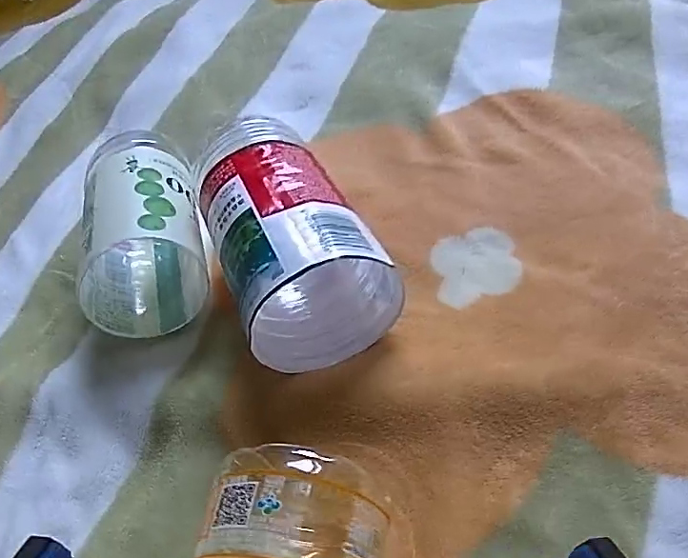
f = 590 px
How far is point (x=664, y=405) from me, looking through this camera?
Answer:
Approximately 0.189 meters
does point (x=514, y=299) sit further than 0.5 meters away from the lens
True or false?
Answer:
False
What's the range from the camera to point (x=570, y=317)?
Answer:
Approximately 0.225 meters
